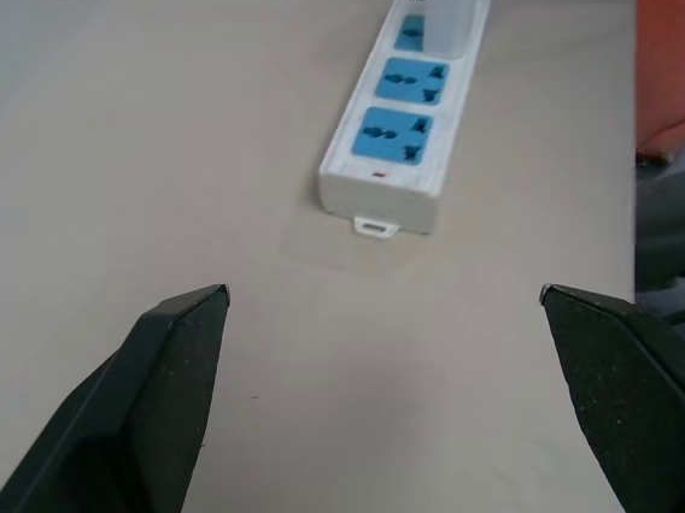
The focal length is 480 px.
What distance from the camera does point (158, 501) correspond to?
0.066 meters

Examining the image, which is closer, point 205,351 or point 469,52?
point 205,351

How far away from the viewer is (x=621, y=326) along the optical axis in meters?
0.075

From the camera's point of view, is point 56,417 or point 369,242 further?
point 369,242

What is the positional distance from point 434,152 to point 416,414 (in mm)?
117

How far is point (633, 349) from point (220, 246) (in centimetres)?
20.6

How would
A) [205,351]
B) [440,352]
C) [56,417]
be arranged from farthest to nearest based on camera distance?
[440,352]
[205,351]
[56,417]

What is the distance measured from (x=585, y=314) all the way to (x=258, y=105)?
0.835ft

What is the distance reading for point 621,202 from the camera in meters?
0.243

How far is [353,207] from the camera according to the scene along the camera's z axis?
23.7cm

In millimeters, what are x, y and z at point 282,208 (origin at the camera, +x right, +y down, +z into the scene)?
(-32, -26, 257)

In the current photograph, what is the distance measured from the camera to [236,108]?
297mm

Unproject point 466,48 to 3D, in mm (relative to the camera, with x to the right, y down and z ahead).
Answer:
(65, -110, 253)

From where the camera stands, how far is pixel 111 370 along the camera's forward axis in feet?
0.215

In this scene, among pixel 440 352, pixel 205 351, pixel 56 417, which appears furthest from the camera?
pixel 440 352

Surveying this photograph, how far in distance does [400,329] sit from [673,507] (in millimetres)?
155

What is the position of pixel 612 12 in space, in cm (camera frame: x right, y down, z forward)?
(18.5, -16.8, 32.8)

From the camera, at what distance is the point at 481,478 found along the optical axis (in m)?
0.178

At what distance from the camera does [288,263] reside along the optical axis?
0.788 feet

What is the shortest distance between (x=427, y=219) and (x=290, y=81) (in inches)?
5.73

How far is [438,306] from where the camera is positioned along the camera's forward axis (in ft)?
0.728

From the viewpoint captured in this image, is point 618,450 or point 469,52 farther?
point 469,52

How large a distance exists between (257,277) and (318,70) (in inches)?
6.05
